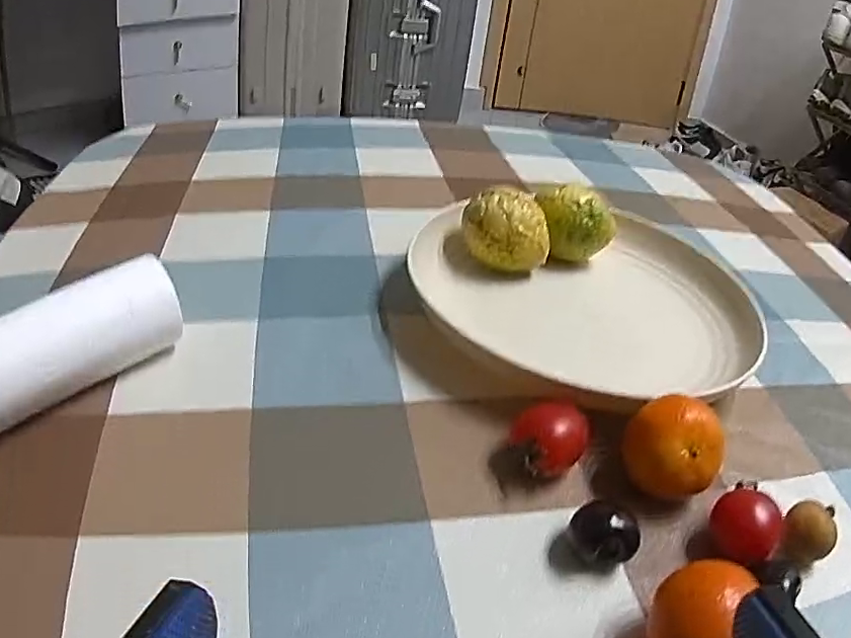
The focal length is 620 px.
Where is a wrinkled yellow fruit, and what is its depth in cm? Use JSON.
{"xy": [503, 225], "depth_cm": 35.1}
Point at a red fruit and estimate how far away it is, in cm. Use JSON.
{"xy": [745, 522], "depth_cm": 23.1}
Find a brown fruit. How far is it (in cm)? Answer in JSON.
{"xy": [806, 531], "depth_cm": 23.8}
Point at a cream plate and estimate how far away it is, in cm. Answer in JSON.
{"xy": [644, 320], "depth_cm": 36.8}
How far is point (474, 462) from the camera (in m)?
0.27
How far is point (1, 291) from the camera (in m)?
0.32
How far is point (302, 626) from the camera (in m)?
0.21
